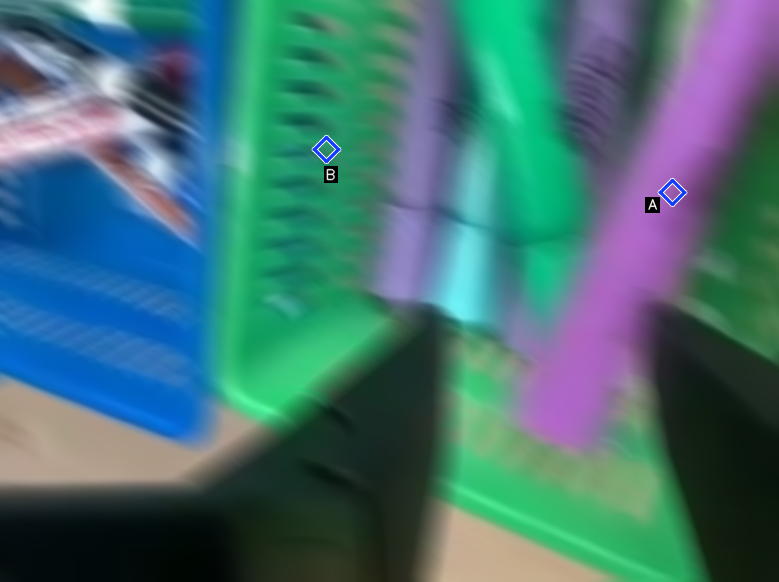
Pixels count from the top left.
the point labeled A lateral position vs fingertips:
right: 0.9 inches
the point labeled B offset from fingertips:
left: 1.9 inches, then up: 0.5 inches, then forward: 2.3 inches
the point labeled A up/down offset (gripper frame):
up: 0.6 inches
